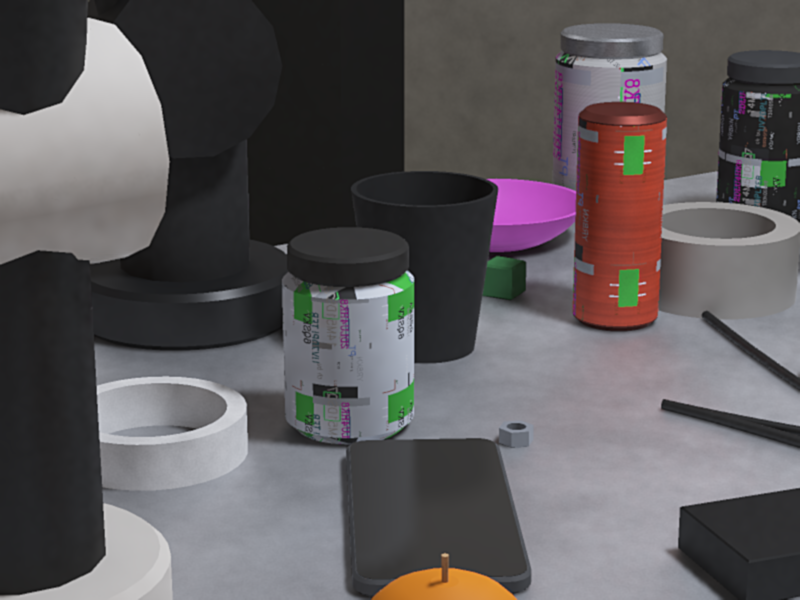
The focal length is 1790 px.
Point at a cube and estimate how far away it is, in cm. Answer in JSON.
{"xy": [505, 278], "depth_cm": 115.2}
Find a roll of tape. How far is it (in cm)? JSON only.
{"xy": [170, 452], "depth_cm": 86.4}
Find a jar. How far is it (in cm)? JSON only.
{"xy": [761, 132], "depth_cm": 124.3}
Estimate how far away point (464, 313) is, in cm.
103.7
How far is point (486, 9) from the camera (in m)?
3.679
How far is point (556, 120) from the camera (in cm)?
134.2
